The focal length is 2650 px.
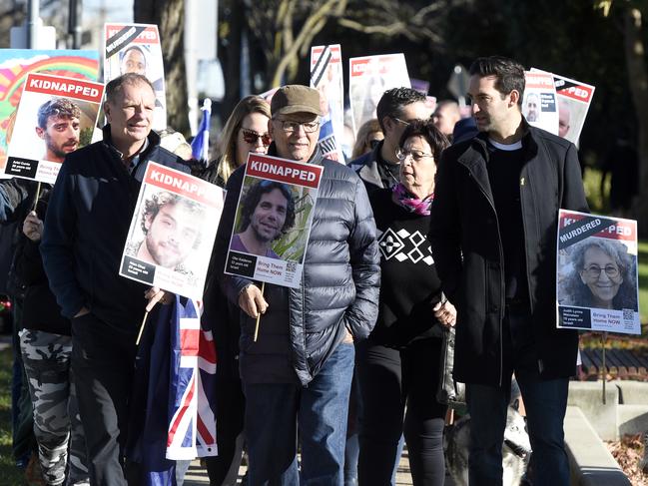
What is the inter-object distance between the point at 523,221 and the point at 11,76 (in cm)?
402

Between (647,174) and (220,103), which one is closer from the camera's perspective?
(647,174)

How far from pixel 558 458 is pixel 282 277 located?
1.34 metres

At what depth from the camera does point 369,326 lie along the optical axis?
35.4ft

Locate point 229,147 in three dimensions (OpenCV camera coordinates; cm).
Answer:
(-46, -46, 1273)

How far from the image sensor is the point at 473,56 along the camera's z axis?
70.9 metres

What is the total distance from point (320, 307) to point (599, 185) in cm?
5850

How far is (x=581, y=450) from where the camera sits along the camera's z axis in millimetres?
13586

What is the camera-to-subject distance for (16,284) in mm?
12641

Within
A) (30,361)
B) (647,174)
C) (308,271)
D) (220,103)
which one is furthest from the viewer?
(220,103)

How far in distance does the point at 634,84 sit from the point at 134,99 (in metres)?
35.6

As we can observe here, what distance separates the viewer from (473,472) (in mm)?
10828

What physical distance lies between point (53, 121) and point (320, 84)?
17.7 ft

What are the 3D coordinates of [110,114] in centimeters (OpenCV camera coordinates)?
(-90, -54, 1116)

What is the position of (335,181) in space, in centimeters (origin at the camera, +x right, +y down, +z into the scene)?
(5, -25, 1065)

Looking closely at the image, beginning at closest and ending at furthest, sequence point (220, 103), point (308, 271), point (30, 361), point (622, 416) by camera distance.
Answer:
point (308, 271), point (30, 361), point (622, 416), point (220, 103)

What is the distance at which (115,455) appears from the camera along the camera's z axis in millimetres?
11039

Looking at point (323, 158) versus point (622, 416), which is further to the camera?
point (622, 416)

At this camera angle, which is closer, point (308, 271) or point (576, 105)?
point (308, 271)

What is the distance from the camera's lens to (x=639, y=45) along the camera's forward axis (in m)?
45.0

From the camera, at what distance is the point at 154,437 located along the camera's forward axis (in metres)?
11.3

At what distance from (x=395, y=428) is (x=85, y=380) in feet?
5.16

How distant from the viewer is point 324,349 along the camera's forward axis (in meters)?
10.5
